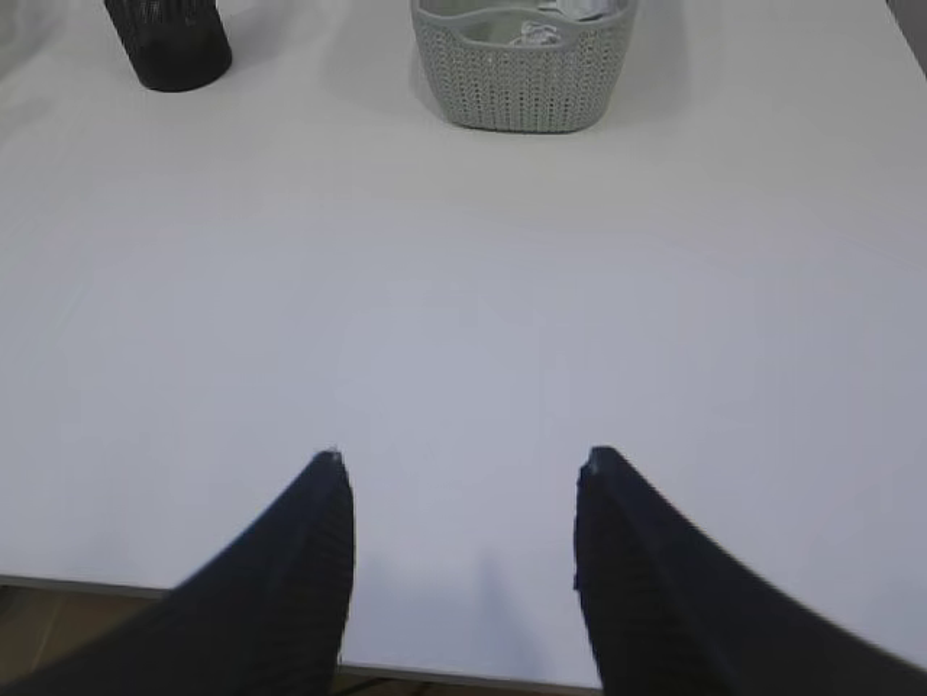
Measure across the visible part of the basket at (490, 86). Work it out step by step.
Physical span ≈ 13.5 cm
Opposite edges: (425, 66), (620, 66)
Span in the image = 620 - 425 = 195 px
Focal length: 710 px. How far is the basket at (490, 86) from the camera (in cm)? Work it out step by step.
Depth = focal length × physical span / span in the image = 710 × 13.5 / 195 = 49.2 cm
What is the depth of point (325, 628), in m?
0.10
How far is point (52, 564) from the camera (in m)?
0.35
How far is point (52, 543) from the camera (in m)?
0.36
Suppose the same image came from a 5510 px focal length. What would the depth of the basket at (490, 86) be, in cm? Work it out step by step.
Depth = focal length × physical span / span in the image = 5510 × 13.5 / 195 = 381.5 cm
